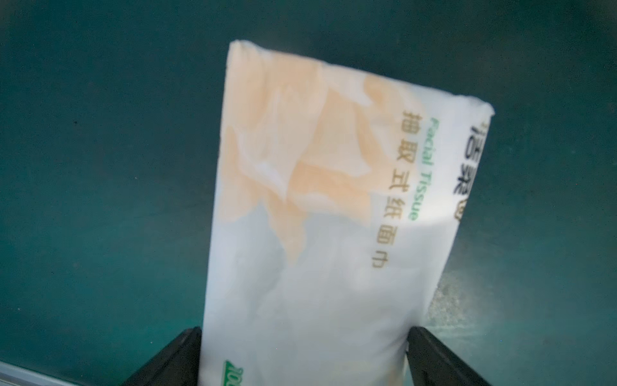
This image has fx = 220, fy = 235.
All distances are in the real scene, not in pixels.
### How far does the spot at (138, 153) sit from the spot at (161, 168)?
about 0.017 m

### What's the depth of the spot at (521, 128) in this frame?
about 0.104 m

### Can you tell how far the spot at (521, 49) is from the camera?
about 0.099 m

